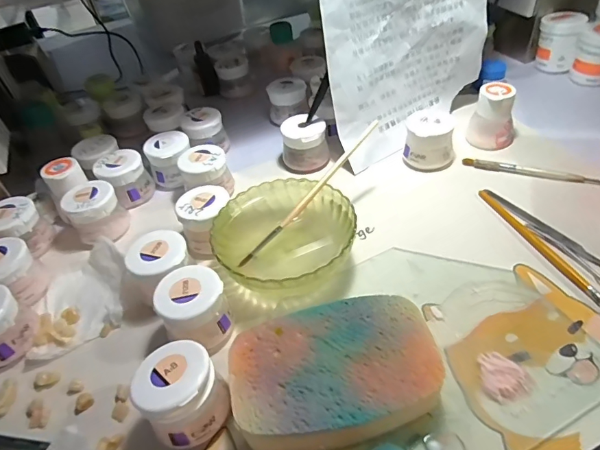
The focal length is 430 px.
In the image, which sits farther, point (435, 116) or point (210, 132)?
point (210, 132)

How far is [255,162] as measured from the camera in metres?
0.683

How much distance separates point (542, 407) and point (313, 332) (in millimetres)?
158

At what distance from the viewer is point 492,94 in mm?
459

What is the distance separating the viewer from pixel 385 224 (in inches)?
16.44

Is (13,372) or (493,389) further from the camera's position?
(13,372)

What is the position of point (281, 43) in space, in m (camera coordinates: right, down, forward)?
(-0.030, -0.296, 0.696)

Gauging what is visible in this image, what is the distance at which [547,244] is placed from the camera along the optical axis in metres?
0.369

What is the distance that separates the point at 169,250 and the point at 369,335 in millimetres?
178

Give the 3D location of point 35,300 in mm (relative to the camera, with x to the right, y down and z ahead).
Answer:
(-241, 68, 394)

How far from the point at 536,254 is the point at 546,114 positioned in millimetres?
378

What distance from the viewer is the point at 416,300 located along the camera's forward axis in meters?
0.346

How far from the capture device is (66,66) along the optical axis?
745 mm

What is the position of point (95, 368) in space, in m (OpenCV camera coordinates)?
(-0.161, 0.114, 0.341)

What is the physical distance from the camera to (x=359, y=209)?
429mm

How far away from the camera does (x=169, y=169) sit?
0.483m

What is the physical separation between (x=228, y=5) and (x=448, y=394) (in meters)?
0.788

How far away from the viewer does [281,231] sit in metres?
0.391

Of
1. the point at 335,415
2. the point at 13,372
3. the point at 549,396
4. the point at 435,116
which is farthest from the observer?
the point at 435,116

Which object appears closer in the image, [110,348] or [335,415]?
[335,415]

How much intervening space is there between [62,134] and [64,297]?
27.4 cm

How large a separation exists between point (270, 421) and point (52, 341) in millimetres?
219

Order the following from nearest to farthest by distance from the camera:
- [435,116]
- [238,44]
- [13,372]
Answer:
[13,372], [435,116], [238,44]
